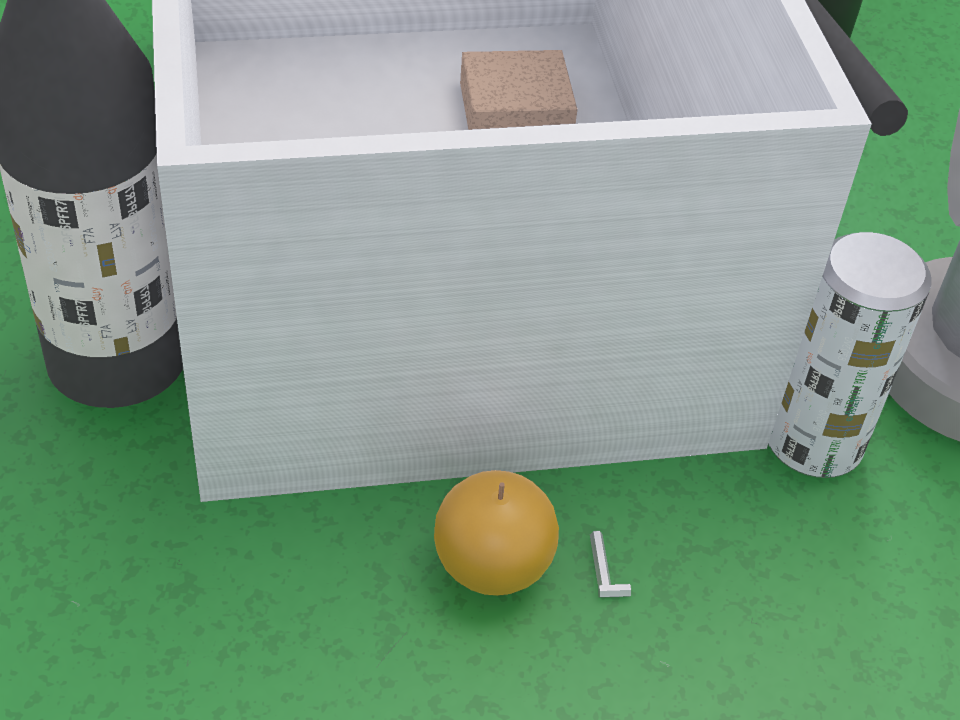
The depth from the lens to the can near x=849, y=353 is 707 millimeters.
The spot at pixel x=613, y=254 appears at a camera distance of 663 millimeters.
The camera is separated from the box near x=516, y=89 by 944 millimeters.
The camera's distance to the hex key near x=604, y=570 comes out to 725 millimeters.
